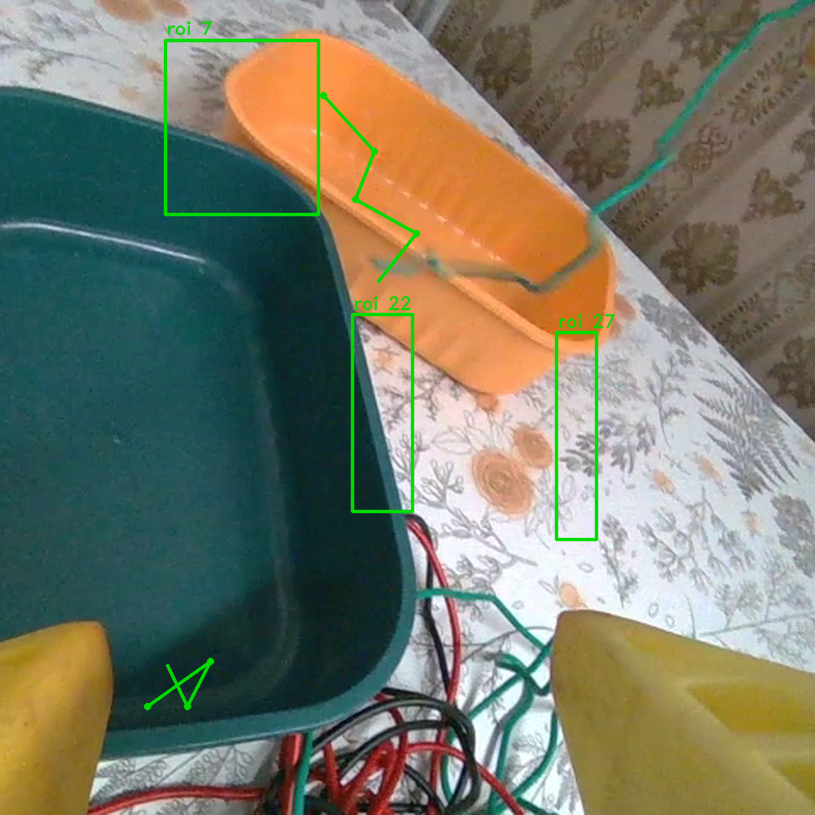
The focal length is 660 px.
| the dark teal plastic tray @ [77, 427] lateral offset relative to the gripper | Left by 97 mm |
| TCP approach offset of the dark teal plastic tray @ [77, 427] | 160 mm |
